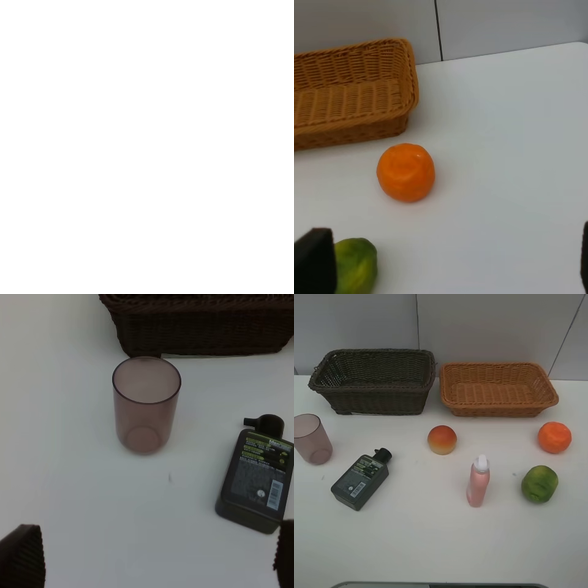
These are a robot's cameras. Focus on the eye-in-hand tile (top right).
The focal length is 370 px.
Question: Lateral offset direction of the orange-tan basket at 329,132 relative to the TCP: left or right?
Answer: left

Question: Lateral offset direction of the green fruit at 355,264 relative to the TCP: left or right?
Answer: left

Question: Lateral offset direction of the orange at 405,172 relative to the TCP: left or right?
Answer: left

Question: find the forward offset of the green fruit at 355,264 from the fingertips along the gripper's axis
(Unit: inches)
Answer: roughly 7.6 in

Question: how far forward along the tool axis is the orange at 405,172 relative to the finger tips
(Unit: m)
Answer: roughly 0.300 m

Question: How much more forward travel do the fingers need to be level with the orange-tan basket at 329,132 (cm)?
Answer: roughly 38.2 cm

